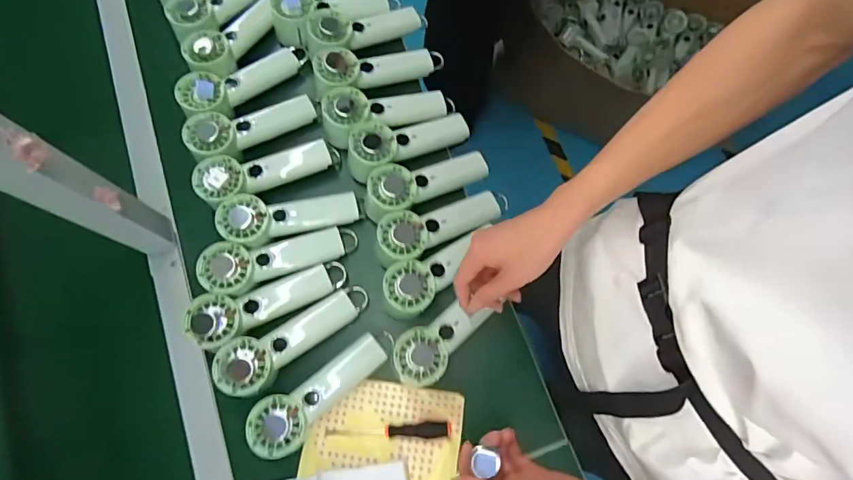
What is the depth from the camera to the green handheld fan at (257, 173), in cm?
61.5
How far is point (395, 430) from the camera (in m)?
0.542
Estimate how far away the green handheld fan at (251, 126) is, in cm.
63.6
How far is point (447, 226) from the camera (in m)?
0.589
